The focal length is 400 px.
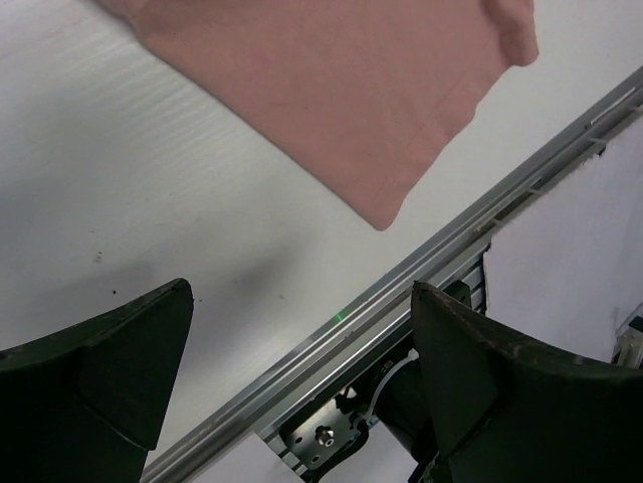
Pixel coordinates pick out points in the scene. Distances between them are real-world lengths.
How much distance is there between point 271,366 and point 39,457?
202 millimetres

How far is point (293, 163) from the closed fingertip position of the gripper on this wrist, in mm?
83

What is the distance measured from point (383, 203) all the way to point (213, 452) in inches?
8.15

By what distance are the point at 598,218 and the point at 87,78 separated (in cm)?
51.0

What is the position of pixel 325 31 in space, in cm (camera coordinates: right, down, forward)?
(0.5, -10.0, 18.4)

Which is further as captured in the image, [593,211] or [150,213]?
[593,211]

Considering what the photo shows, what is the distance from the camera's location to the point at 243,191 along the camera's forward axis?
0.197 m

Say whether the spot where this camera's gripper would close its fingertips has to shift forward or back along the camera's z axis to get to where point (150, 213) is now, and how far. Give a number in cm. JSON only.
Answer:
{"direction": "forward", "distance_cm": 2.8}

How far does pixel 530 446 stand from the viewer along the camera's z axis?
0.219 ft

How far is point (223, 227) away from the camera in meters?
0.201

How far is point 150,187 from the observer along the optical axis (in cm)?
17.2

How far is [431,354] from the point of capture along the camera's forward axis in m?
0.122

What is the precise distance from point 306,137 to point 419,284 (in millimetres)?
102

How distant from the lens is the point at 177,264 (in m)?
0.195

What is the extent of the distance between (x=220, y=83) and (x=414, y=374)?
9.47 inches

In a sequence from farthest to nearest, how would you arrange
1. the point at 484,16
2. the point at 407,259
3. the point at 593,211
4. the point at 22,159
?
the point at 593,211 > the point at 407,259 > the point at 484,16 > the point at 22,159

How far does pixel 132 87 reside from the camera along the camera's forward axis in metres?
0.152

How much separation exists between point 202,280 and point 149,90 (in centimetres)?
9.5

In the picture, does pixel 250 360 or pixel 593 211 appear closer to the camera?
pixel 250 360

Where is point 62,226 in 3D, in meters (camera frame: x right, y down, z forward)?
(-0.103, -0.008, 0.160)

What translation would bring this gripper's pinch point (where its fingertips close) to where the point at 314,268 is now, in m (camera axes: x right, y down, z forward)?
(0.006, -0.003, 0.097)

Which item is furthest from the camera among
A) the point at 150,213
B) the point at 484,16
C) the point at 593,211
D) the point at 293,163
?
the point at 593,211

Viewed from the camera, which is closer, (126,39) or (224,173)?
(126,39)

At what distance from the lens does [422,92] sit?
23.1 centimetres

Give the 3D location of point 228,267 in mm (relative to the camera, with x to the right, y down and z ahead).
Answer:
(-46, 12, 212)

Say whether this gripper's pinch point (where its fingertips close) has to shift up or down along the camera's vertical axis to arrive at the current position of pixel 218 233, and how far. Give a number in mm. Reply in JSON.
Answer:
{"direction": "up", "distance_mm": 23}

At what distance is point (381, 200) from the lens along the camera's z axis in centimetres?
25.0
